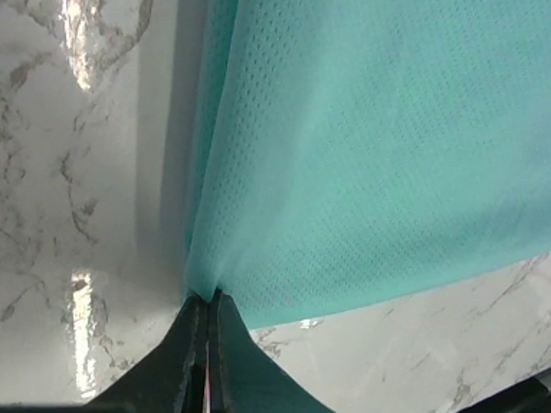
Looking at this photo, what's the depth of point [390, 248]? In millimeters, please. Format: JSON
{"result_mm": 181}
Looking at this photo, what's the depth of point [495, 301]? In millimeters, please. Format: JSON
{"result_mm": 272}
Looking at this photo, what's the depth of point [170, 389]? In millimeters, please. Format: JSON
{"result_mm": 83}
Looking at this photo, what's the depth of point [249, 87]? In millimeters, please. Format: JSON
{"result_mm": 119}
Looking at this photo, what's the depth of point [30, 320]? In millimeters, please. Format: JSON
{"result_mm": 126}
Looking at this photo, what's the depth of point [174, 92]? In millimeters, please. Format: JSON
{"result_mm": 114}
